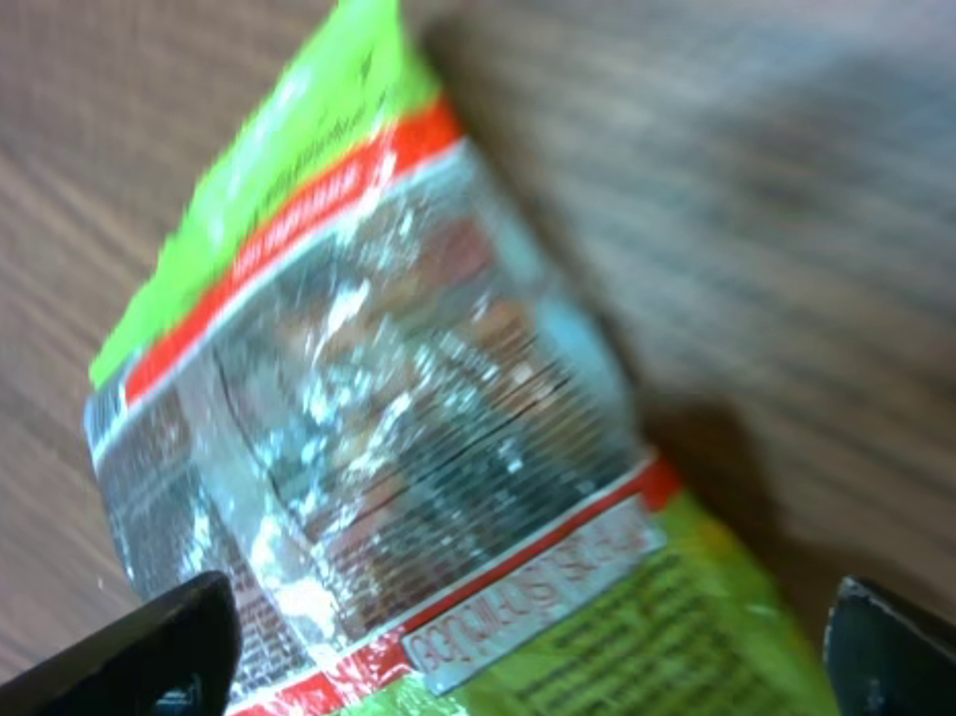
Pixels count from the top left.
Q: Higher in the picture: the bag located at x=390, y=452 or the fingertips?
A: The bag located at x=390, y=452 is higher in the picture.
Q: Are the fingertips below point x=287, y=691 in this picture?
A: No.
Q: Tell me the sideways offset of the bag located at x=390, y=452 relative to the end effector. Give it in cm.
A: 2.5 centimetres to the left, more or less.
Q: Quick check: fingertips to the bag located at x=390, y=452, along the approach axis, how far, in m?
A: Still 0.032 metres.
